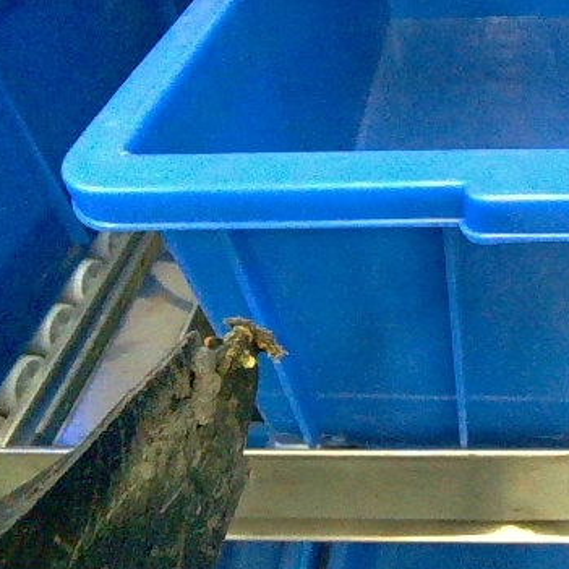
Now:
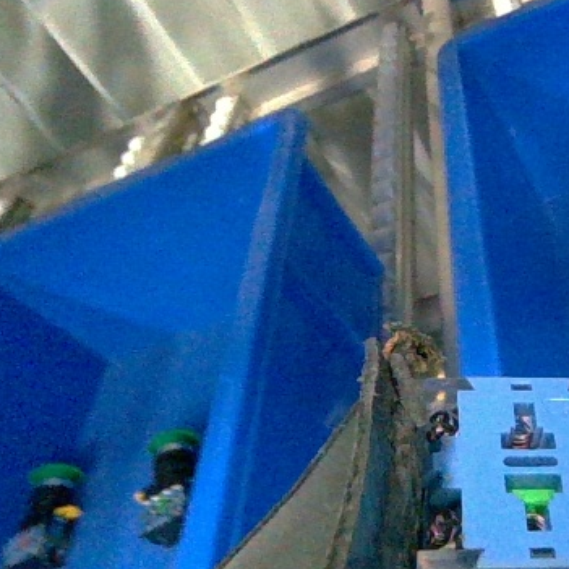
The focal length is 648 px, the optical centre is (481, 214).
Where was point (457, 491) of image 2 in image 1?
moved
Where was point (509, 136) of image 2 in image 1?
out of view
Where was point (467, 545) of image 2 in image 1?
out of view
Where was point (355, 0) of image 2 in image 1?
out of view
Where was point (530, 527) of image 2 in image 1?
out of view
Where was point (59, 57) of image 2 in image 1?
out of view
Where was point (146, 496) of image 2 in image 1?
out of view
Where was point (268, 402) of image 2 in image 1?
out of view
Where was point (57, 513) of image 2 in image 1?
out of view
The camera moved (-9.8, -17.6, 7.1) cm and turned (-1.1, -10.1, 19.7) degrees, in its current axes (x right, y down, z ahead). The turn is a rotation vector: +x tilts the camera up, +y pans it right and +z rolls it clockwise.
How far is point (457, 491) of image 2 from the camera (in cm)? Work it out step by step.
Same point in image 1: it moved, so can't triangulate
Estimated depth: about 8.2 cm
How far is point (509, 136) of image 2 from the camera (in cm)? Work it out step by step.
Same point in image 1: out of view, so can't triangulate
Estimated depth: about 53.7 cm
